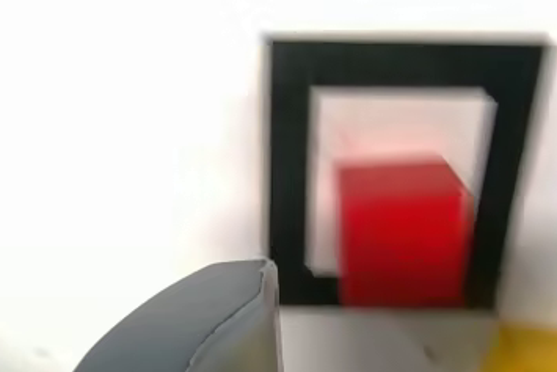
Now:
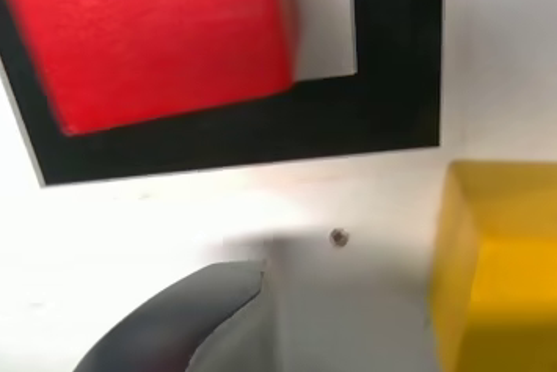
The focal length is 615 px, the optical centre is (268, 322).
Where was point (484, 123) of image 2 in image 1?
[520, 306]
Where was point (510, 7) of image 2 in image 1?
[542, 256]
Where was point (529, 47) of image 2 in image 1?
[549, 274]
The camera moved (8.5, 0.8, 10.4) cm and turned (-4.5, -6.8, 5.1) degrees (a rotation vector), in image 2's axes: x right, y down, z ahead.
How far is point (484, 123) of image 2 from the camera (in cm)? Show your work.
Match in image 1: (520, 306)
Lens distortion: small
With the camera's turn undone = (520, 306) rotated by (4.5, 6.8, -5.1) degrees = (607, 228)
Shift in x = 607 - 484 = 123 px
Pixels from centre = 607 - 268 = 339 px
Depth = (focal length × move right - pixels from centre × move ahead) / shift = (615 × 8.5 - 339 × 10.4) / 123 = (5227.5 - 3525.6) / 123 = 1701.9 / 123 = 13.8 cm
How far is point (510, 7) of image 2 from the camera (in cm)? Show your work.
Match in image 1: (542, 256)
Lens distortion: small
With the camera's turn undone = (542, 256) rotated by (4.5, 6.8, -5.1) degrees = (629, 171)
Shift in y = 171 - 7 = 164 px
Pixels from centre = 171 - 322 = -151 px
Depth = (focal length × move down - pixels from centre × move ahead) / shift = (615 × 0.8 - (-151) × 10.4) / 164 = (492 - (-1570.4)) / 164 = 2062.4 / 164 = 12.6 cm
